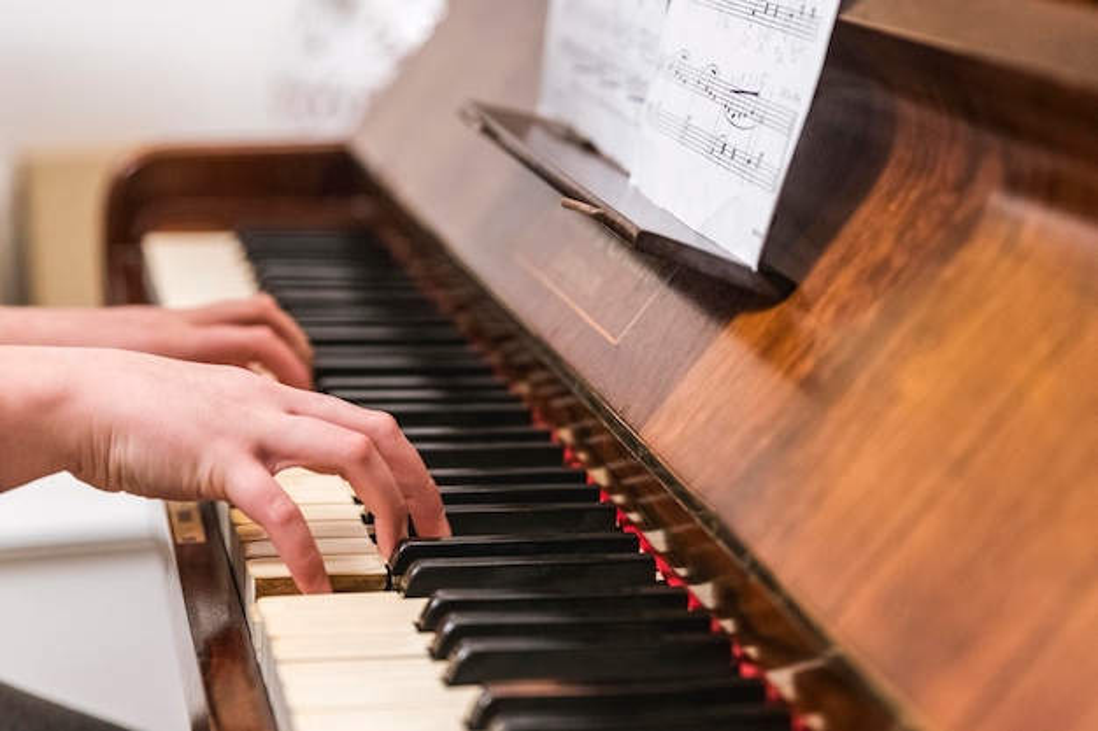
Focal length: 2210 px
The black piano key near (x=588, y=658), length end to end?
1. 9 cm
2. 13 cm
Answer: 1.
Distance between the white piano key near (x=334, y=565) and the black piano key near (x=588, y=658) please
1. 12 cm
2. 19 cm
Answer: 1.
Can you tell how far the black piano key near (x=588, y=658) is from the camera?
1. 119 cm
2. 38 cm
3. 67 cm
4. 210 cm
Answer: 3.
